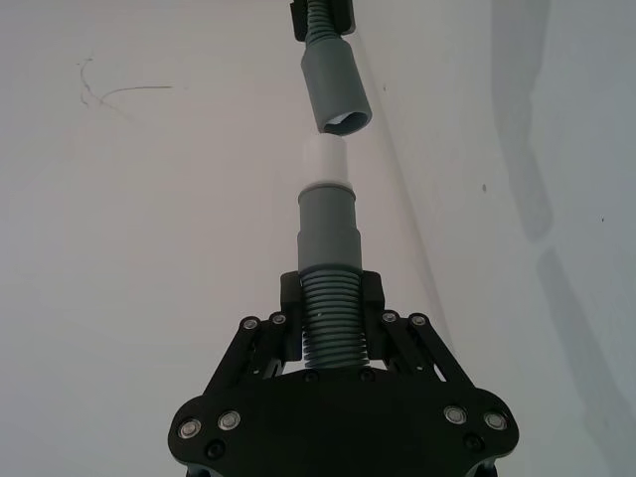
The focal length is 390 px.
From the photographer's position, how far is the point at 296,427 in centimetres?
9.1

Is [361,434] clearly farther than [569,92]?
No

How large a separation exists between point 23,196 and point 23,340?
197mm

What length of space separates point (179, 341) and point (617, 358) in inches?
18.99

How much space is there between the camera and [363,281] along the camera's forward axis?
0.505 ft

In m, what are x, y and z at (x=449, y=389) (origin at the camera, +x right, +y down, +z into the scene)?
(0.034, 0.038, 0.100)

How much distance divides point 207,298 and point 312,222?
1.352 feet

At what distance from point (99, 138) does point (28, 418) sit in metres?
0.386

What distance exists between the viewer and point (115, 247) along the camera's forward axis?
0.539 meters

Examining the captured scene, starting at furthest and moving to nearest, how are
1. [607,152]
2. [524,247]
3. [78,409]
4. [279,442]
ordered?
1. [78,409]
2. [524,247]
3. [607,152]
4. [279,442]

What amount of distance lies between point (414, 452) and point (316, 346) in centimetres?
6.2

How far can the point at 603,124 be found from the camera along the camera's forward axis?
0.167 meters

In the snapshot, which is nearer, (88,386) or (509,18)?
(509,18)

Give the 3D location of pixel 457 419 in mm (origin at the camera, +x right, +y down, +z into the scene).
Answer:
(33, 43, 92)

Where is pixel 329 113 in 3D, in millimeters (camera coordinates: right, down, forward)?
(6, -59, 181)

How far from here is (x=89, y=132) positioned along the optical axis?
569 mm

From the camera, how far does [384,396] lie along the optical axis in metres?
0.099

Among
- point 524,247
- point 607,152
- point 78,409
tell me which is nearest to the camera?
point 607,152

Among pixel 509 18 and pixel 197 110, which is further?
pixel 197 110

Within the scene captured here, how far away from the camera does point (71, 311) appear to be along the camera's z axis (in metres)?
0.518

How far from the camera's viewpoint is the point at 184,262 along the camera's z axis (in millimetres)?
546

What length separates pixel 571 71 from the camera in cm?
18.6

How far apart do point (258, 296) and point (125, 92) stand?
0.370 metres
